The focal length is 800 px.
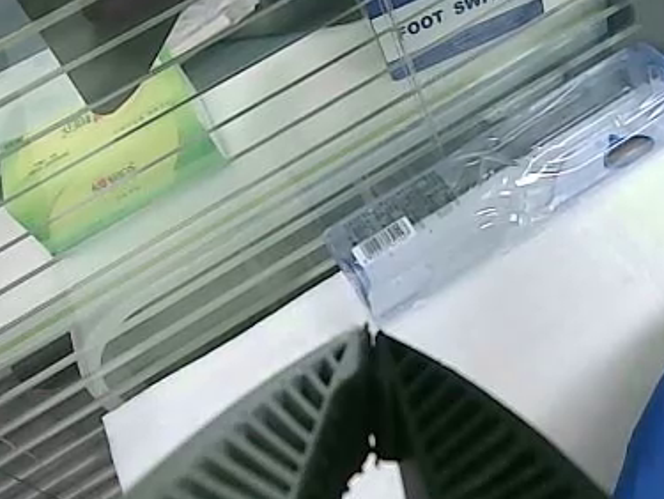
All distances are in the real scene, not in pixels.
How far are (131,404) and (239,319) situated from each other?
72 millimetres

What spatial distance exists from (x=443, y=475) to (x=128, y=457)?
0.37 meters

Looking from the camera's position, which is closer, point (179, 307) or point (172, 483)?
point (172, 483)

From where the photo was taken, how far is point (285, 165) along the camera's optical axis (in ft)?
1.62

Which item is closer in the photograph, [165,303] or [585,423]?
[585,423]

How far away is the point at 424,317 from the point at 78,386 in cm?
21.0

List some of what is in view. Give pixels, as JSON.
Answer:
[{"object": "clear plastic bottle", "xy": [516, 181]}]

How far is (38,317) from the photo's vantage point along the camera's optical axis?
48.3 centimetres

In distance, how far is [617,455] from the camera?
35.5 centimetres

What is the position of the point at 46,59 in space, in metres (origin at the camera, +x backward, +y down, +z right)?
(-0.367, -0.085, -0.126)

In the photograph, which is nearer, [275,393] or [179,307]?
[275,393]

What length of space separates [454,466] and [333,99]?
1.282 ft

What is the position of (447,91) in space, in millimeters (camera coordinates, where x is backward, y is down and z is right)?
(-501, -101, 73)

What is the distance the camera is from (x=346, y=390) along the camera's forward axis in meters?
0.11

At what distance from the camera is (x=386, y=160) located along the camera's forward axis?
493 mm

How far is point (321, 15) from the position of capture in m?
0.42

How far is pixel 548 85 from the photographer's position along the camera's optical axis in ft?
1.46

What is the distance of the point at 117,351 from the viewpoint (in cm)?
49.5
